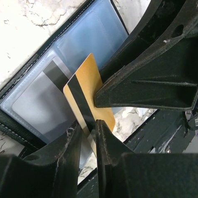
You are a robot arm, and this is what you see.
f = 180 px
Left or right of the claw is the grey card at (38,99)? left
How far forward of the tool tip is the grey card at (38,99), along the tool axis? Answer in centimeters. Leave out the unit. 1.0
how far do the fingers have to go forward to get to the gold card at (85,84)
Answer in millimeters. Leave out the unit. 19
